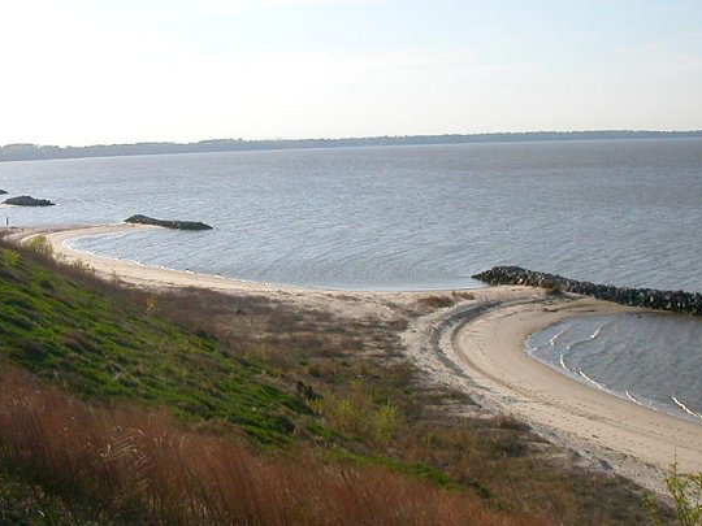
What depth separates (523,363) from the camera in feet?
114

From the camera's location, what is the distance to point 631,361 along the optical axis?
116 ft

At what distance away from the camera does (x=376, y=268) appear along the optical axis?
2385 inches

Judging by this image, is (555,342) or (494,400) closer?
(494,400)

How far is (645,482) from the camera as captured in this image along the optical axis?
20.5 metres

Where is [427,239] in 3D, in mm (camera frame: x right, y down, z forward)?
(6159, -1901, 75487)

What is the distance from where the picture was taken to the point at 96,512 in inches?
318

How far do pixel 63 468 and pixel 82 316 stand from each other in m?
16.3

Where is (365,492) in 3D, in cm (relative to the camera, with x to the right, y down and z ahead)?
(15, 233, 939)

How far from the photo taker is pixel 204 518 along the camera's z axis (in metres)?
8.29

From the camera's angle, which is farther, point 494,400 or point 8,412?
point 494,400

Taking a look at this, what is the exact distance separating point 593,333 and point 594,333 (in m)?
0.06

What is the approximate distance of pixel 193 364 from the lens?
22.3m

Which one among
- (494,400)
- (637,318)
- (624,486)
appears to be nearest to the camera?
(624,486)

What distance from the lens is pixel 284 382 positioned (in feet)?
79.6

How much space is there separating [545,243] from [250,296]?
34.0 meters

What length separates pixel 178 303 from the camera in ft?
128

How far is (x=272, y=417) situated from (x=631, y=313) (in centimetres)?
3049

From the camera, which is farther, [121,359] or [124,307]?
[124,307]

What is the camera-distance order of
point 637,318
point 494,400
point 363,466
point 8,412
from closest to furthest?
1. point 8,412
2. point 363,466
3. point 494,400
4. point 637,318

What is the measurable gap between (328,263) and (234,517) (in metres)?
54.5

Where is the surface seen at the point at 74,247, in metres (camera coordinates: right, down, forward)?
(-21.73, -1.23, 71.65)

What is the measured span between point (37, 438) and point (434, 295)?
1573 inches
